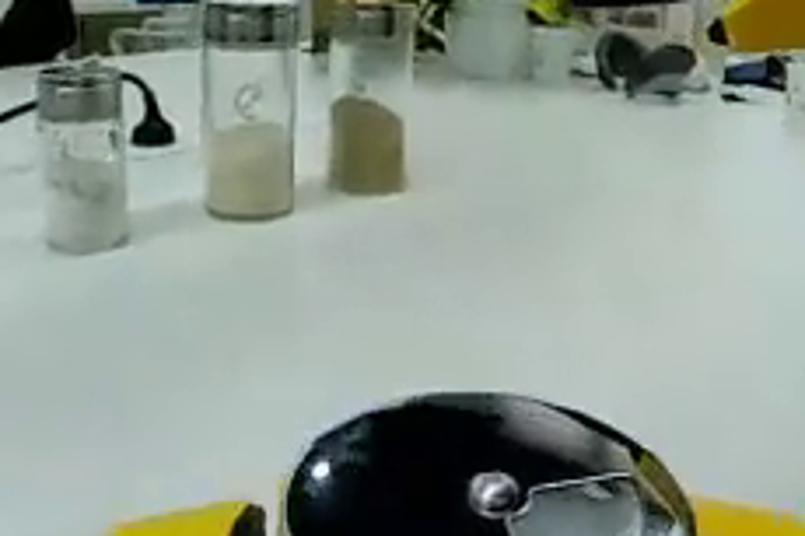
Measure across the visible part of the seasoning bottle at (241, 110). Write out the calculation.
Physical span ≈ 5.2 cm
Edge pixels: (204, 110), (295, 110)
Span in the image = 295 - 204 = 91 px
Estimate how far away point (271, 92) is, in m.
0.395
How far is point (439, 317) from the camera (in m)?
0.310
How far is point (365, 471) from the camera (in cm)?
9.2
